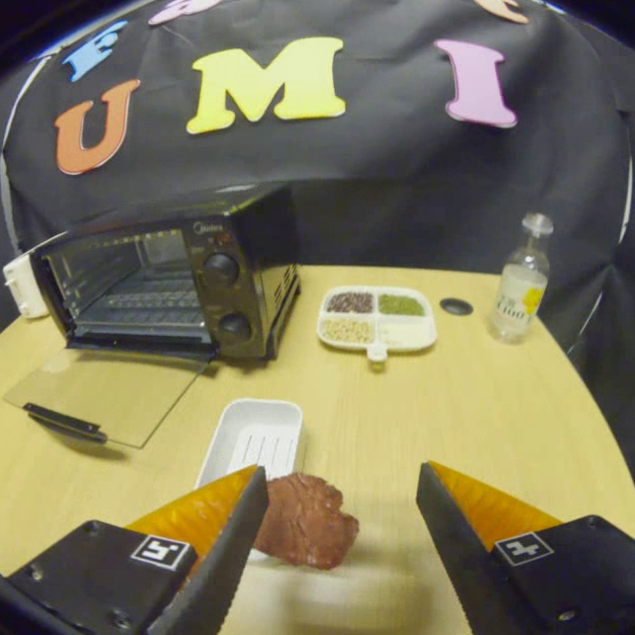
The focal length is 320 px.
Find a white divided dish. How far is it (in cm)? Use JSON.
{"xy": [380, 332], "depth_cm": 40.0}
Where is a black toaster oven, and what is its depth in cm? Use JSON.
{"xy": [170, 277], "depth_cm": 48.2}
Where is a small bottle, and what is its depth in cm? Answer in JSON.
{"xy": [525, 273], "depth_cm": 33.3}
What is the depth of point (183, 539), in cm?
7.3
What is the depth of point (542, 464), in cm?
24.1
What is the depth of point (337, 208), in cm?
60.9
